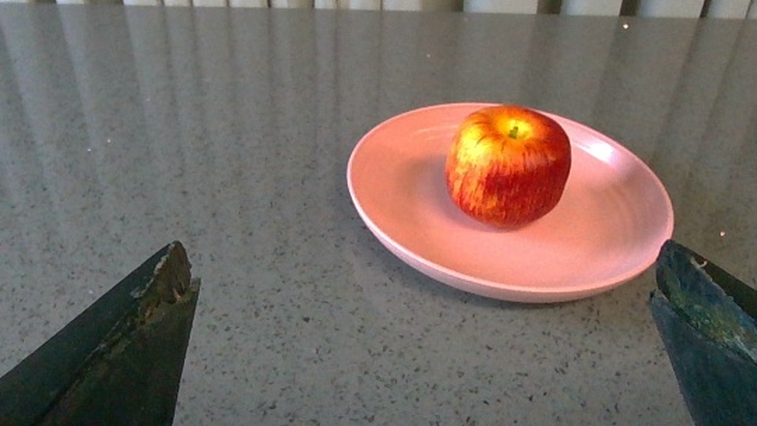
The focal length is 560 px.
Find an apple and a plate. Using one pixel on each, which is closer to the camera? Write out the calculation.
Apple: at (509, 166), depth ≈ 30.3 cm
Plate: at (391, 189), depth ≈ 37.0 cm
Depths: 30.3 < 37.0
Answer: apple
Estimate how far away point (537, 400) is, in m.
0.241
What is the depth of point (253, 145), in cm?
42.7
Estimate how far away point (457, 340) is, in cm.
26.9
